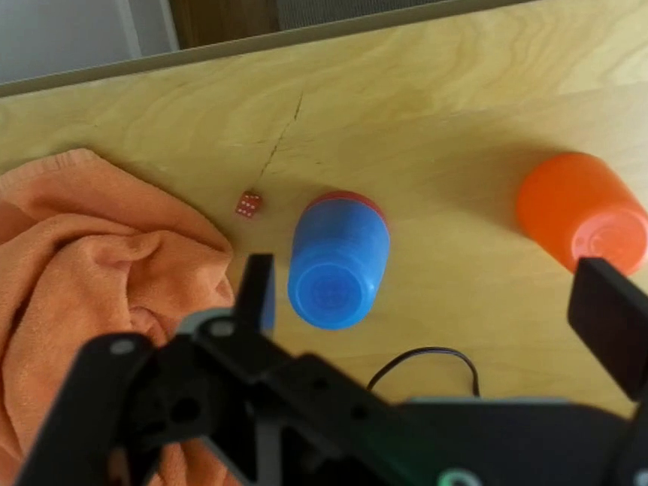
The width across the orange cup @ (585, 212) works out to 0.065 meters.
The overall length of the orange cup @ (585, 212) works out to 0.102 meters.
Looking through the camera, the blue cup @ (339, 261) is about 0.346 meters away.
